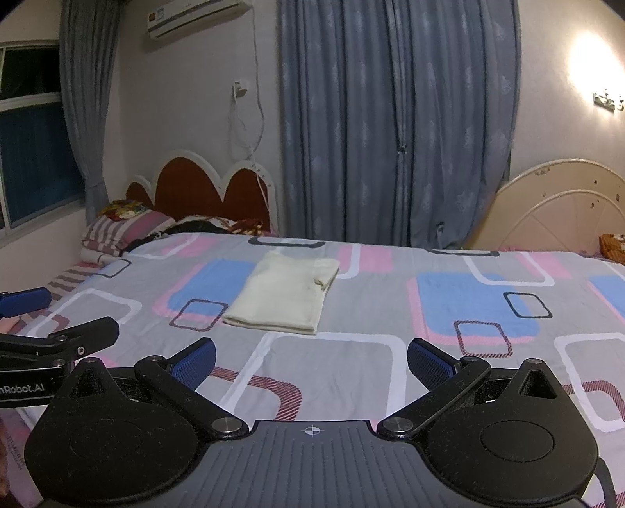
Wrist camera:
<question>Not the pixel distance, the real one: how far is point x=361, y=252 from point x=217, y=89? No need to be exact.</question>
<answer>Somewhere around 162 centimetres.</answer>
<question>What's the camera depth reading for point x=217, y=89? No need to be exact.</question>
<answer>I'd say 162 centimetres.</answer>
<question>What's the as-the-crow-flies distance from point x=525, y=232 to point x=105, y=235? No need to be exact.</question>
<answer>Somewhere around 271 centimetres.</answer>
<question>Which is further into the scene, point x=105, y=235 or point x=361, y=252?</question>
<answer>The farther one is point x=105, y=235.</answer>
